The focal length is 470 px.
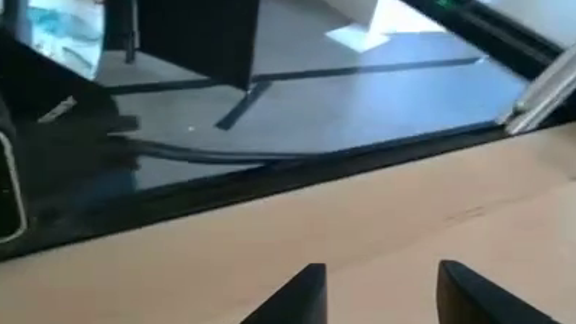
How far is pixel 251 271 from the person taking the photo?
18.4 cm

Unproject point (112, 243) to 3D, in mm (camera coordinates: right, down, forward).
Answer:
(-67, 31, 185)

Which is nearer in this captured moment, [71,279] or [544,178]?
[71,279]

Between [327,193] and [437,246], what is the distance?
59 mm

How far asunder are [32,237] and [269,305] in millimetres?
125

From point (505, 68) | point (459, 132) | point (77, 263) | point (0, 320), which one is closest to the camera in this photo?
point (0, 320)

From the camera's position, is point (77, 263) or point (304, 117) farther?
point (304, 117)

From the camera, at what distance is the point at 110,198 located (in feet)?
0.64

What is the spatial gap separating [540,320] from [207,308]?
0.12 meters

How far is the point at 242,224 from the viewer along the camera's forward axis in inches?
8.06

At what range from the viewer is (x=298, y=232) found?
0.678 ft

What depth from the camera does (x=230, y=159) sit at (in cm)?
23.7

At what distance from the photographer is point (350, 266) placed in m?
0.20

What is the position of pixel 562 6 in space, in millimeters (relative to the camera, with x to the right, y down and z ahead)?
(256, -145, 427)

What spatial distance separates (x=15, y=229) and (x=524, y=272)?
0.21 metres

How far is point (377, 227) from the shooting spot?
218mm

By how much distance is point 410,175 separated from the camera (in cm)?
26.0

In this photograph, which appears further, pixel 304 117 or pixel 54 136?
pixel 304 117

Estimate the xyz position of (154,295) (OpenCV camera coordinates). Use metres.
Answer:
(-0.047, 0.047, 0.168)

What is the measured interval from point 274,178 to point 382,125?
100 mm

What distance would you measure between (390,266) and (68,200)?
0.424 ft

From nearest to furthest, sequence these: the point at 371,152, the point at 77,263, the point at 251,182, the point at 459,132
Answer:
1. the point at 77,263
2. the point at 251,182
3. the point at 371,152
4. the point at 459,132

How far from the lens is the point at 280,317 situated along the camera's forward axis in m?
0.07
